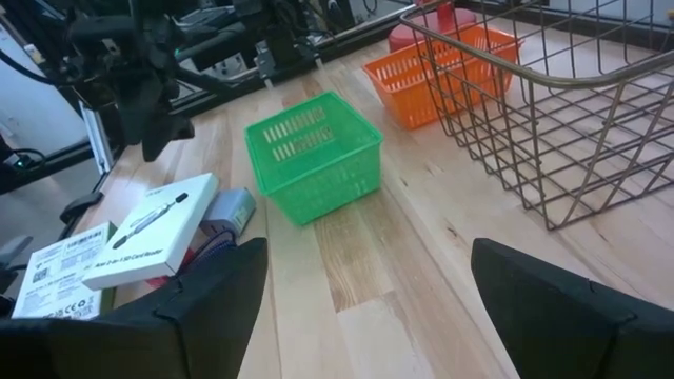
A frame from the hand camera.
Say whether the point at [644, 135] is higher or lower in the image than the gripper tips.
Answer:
higher
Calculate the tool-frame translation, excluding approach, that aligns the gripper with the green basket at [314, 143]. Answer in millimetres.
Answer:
left 41 / down 36
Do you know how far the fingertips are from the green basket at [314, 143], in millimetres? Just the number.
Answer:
319
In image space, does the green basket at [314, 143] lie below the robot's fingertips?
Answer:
no
